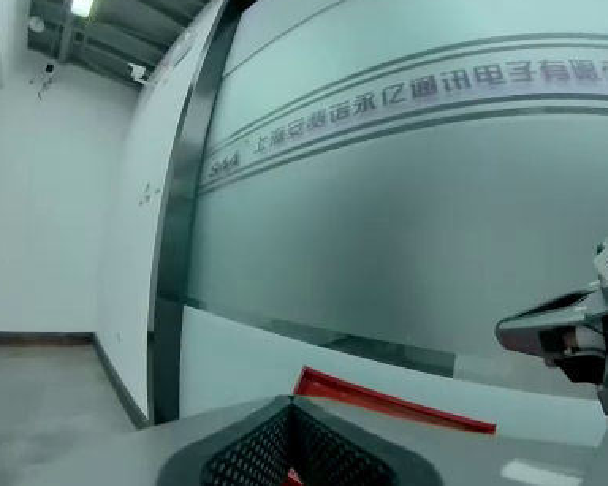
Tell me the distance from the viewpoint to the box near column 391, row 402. About 35.1 cm.
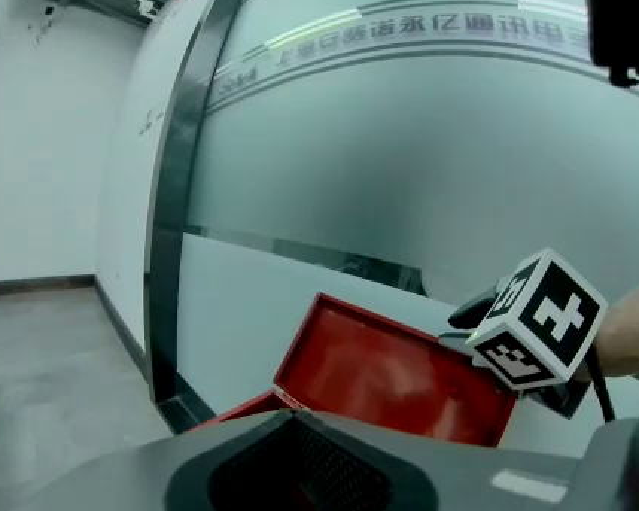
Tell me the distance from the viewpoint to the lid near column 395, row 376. About 30.1 cm.
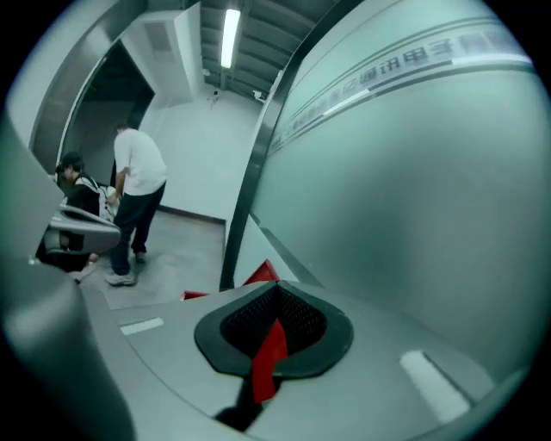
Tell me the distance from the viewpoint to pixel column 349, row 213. About 22.3 cm.
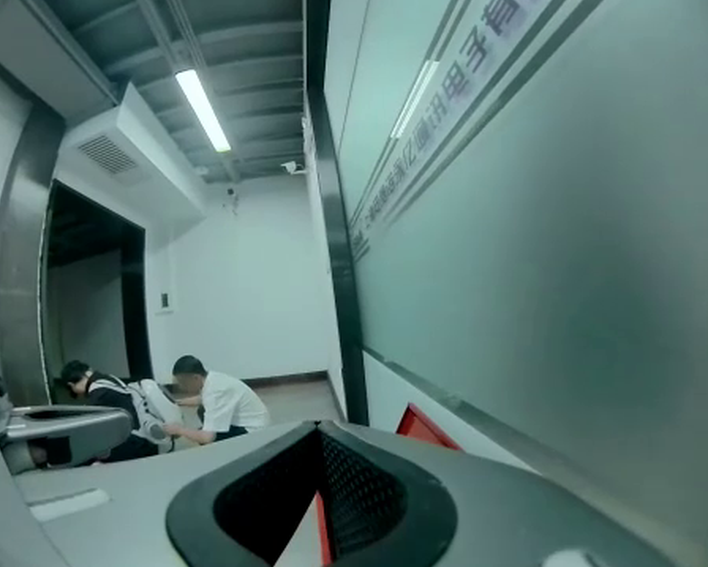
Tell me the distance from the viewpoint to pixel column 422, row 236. About 52.2 cm.
